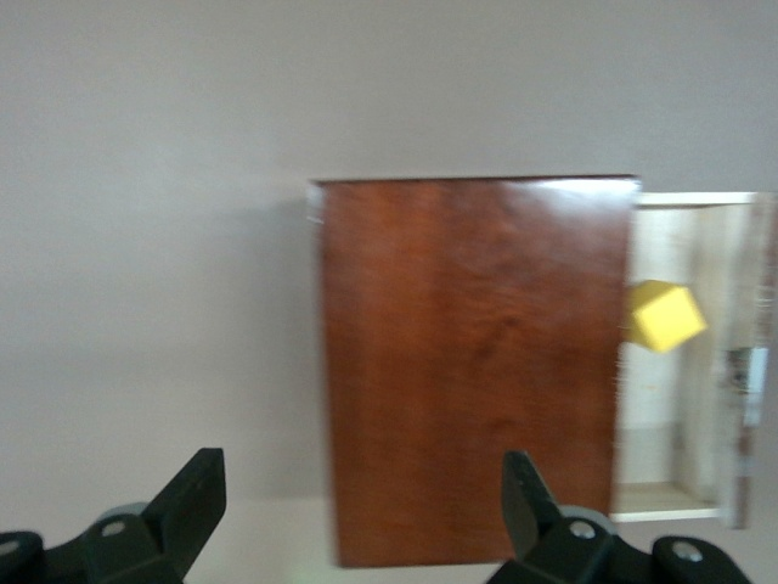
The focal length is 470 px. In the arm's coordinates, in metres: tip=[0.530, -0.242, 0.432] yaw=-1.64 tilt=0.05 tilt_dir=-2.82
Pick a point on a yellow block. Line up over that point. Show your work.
Yellow block: at (665, 319)
Going straight down, the gripper lands at: (374, 335)
Offset right in the image ≈ 0.268 m
Offset up in the image ≈ 0.000 m
Image right, in the arm's axes = (cos(yaw), sin(yaw)) = (cos(-1.64), sin(-1.64)) = (-0.069, -0.998)
Image up, in the arm's axes = (-sin(yaw), cos(yaw)) = (0.998, -0.069)
Move = offset right × image right + offset up × image up = 0.268 × (-0.069, -0.998) + 0.000 × (0.998, -0.069) = (-0.018, -0.267) m
Target = tip + move = (0.530, -0.242) + (-0.018, -0.267) = (0.512, -0.509) m
Length of the move = √((-0.018)² + (-0.267)²) = 0.268 m
Lined up before moving (within 0.02 m)? 0.268 ≥ 0.02, so no
